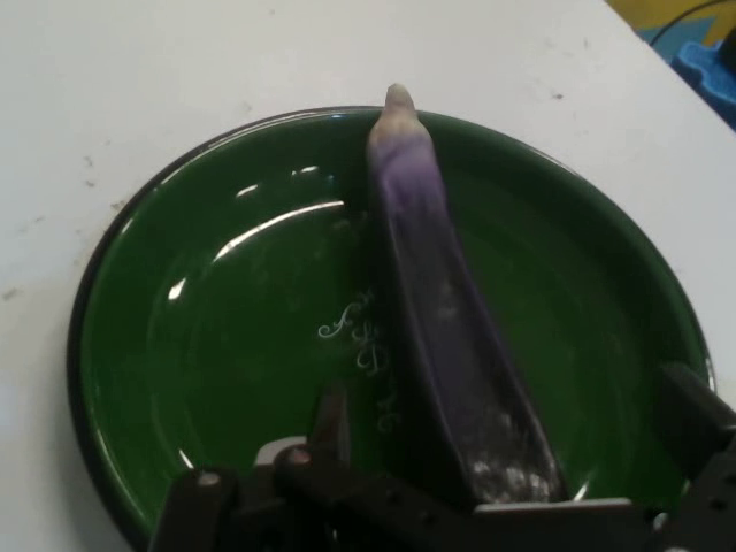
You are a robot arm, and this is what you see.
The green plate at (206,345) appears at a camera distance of 10.3 in.
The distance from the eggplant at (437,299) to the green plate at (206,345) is 3.5 in.
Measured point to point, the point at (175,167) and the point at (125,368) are 3.3 in apart.
